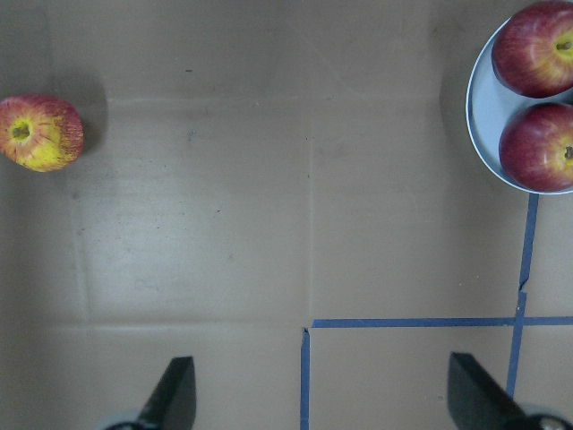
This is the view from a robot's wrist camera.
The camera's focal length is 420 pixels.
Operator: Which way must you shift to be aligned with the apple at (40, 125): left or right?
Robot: left
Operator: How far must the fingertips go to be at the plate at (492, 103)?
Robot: 348 mm
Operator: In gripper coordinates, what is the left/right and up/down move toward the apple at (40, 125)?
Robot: 224 mm to the left and 112 mm up
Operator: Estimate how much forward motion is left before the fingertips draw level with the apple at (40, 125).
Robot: 208 mm
